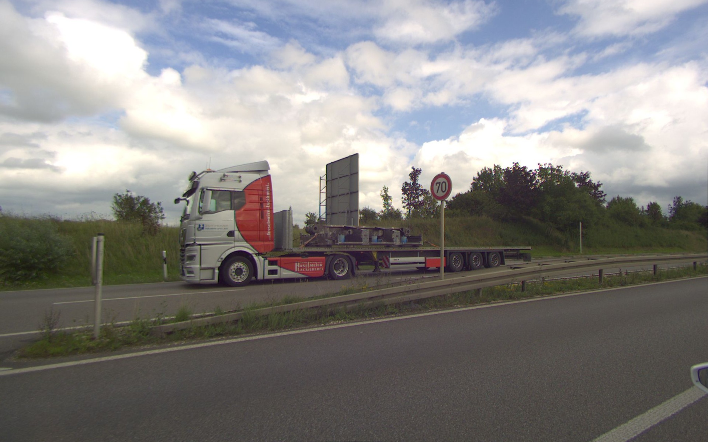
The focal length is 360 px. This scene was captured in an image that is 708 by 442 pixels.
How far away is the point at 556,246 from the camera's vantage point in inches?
1598

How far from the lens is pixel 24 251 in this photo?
1293 cm

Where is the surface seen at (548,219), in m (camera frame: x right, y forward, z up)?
(21.23, 40.26, 0.45)

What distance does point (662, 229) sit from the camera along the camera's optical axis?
6514 centimetres

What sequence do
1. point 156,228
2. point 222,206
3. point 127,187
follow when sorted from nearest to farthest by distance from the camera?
point 222,206 → point 156,228 → point 127,187

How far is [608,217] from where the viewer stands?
5919 cm

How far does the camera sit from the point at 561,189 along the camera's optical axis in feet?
131

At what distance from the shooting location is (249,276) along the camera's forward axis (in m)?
11.3

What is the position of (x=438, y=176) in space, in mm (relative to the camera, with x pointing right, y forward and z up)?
(1883, 8391, 1040)

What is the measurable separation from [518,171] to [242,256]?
40.6 meters

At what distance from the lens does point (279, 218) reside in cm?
1195

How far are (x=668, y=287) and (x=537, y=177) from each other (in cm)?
3455

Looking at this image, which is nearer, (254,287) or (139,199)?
(254,287)

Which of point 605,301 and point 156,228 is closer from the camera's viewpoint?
point 605,301

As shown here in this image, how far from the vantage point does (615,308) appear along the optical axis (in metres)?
7.13

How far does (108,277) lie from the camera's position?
14186mm

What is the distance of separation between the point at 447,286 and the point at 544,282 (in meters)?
4.04

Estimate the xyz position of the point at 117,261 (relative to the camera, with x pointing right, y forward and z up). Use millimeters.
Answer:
(-10160, 15441, -1537)

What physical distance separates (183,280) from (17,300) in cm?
437

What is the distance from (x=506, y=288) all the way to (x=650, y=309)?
8.90 feet

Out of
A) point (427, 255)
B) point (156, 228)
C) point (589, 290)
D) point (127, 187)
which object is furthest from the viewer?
point (127, 187)

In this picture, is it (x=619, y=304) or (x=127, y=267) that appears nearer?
(x=619, y=304)

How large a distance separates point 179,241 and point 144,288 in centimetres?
917
